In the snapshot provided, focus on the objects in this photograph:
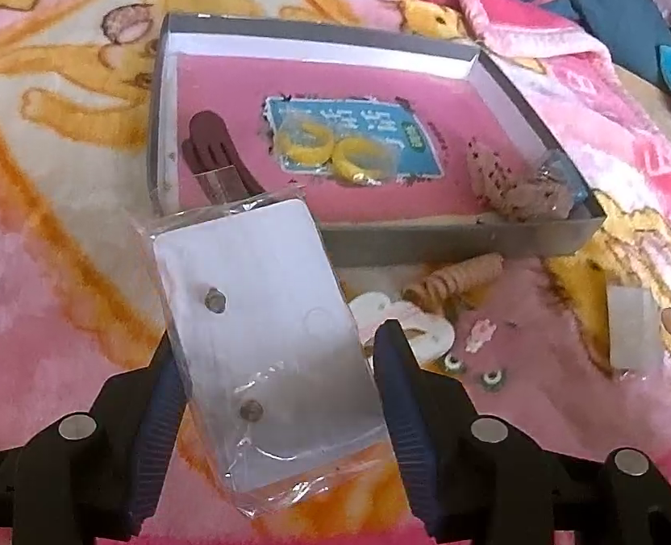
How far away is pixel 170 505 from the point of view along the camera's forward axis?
177 millimetres

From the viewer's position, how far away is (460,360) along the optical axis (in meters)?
0.248

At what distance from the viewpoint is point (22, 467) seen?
0.063m

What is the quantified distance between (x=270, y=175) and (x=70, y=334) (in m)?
0.159

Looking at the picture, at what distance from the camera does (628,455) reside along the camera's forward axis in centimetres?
7.3

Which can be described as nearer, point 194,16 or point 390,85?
point 194,16

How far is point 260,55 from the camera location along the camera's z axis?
0.390 metres

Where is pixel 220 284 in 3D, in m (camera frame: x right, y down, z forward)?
(-0.026, 0.003, 0.111)

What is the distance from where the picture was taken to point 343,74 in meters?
0.406

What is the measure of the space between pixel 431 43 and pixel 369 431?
41.0 centimetres

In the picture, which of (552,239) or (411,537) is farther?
(552,239)

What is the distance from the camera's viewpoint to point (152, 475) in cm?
7.9

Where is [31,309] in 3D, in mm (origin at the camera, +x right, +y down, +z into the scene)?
(-145, 22, 208)

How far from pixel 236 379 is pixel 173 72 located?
32.1 centimetres

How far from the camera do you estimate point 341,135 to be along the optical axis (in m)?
0.339

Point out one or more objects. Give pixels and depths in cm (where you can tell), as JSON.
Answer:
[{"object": "blue card", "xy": [404, 133], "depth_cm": 36.9}, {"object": "maroon hair clip", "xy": [214, 162], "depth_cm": 29.0}, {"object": "spiral hair tie", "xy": [460, 276]}, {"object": "clear sleeve", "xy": [262, 315]}]

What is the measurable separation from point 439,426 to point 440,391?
0.011 meters
